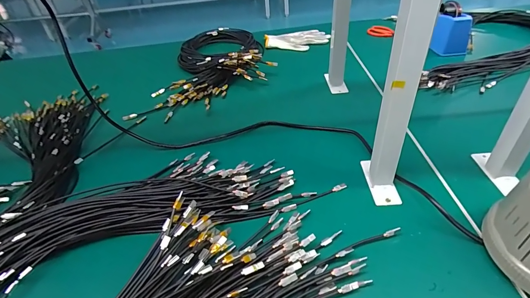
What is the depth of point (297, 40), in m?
0.960
